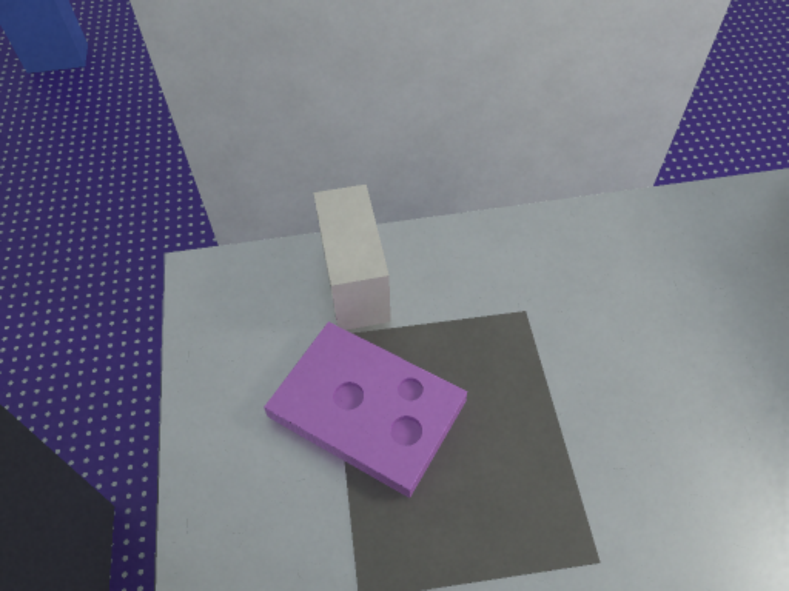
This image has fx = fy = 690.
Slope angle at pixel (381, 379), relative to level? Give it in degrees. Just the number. 0
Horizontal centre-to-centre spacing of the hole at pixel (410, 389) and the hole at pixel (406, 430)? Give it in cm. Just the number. 4.1
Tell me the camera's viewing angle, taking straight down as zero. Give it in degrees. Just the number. 34
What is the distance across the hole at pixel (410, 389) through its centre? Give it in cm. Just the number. 2.4
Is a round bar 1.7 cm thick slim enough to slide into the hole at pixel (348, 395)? Yes
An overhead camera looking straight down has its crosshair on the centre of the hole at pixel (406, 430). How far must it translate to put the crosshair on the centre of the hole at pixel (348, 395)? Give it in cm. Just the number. 6.3
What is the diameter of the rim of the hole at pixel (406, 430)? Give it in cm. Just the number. 2.9
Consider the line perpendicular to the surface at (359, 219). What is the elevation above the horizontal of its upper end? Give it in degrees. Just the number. 90
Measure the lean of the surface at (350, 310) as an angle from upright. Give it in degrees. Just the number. 0
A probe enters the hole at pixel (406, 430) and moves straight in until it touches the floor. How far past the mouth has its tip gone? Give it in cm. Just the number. 0.8
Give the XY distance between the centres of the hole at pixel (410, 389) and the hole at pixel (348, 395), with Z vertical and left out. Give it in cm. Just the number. 5.7
